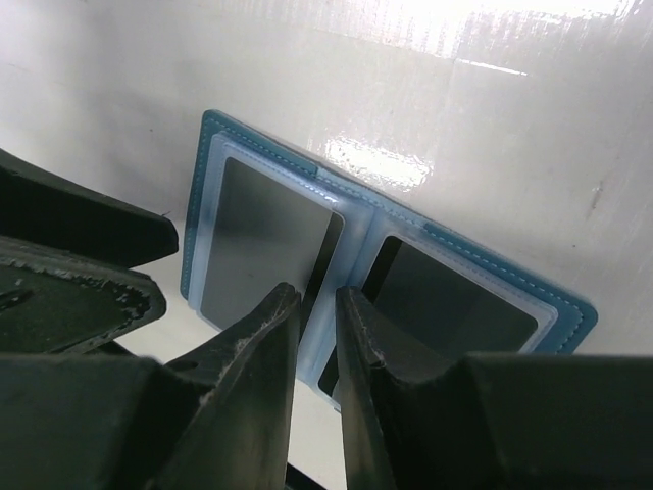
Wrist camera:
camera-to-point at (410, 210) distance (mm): 135
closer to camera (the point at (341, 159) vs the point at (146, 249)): point at (341, 159)
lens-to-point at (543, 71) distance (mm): 104
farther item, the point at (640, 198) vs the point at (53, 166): point at (53, 166)
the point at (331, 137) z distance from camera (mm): 141
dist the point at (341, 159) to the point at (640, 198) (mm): 87
